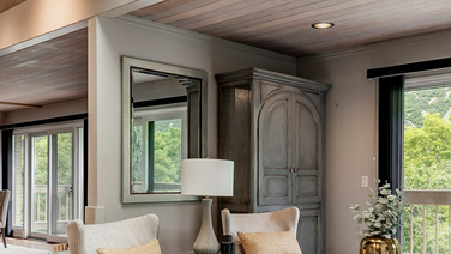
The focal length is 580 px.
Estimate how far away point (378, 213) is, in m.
2.99
